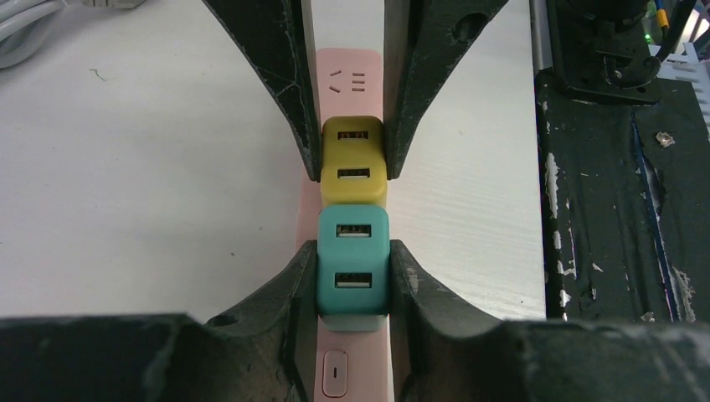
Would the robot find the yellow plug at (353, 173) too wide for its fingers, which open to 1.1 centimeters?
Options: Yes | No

Yes

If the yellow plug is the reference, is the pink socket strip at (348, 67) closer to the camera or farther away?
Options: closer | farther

farther

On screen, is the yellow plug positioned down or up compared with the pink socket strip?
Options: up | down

down

